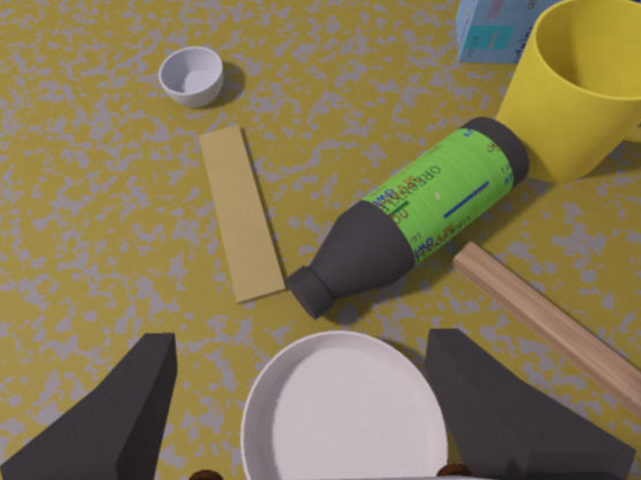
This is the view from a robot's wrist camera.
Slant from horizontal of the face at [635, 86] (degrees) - 88°
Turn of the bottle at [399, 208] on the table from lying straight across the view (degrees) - 39°
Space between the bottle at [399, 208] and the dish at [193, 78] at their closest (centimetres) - 15.3 centimeters
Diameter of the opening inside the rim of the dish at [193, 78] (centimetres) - 4.8 centimeters
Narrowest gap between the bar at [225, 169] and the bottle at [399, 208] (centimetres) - 1.2 centimeters
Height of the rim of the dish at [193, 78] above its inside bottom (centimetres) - 2.0 centimeters
